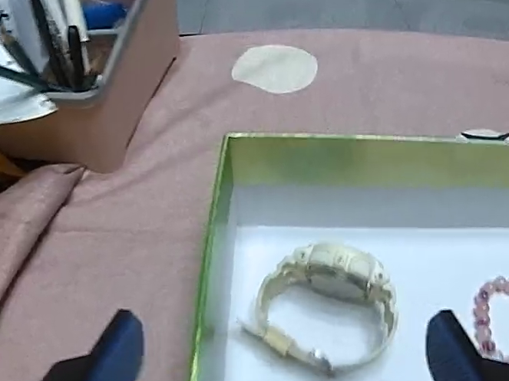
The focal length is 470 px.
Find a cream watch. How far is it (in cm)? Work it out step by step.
Pixel: (335, 271)
Opposite edges: (300, 363), (357, 249)
Span in the image = √((357 − 300)² + (363 − 249)²) = 127 px
True span ≈ 6.0 cm
Depth = focal length × true span / span in the image = 470 × 6.0 / 127 = 22.2 cm
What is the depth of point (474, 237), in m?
0.276
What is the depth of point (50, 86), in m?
0.265
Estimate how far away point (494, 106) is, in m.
0.371
